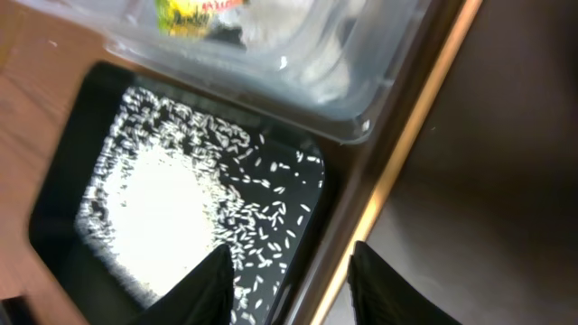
**Question:** Less than 0.6 m between the lens and pixel <154, 204>? Yes or no?
**Answer:** Yes.

**Question:** please estimate depth for pixel <423, 278>
Give it in m.
**Answer:** 0.153 m.

**Question:** Depth of pixel <294, 240> from the viewer (m)?
**Answer:** 0.191 m.

